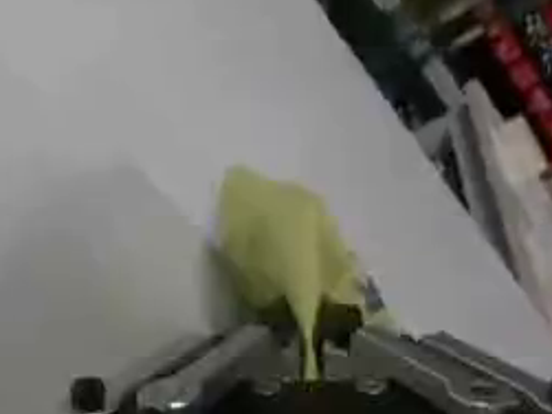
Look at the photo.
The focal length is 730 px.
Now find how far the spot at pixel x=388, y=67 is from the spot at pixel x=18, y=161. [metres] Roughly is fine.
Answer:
1.14 m
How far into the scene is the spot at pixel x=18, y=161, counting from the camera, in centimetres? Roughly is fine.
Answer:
21 cm
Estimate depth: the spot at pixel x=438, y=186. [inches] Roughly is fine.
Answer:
25 in
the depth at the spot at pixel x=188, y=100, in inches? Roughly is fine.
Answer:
12 in
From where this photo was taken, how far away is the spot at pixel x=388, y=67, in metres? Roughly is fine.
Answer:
1.29 m
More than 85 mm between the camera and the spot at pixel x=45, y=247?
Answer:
Yes
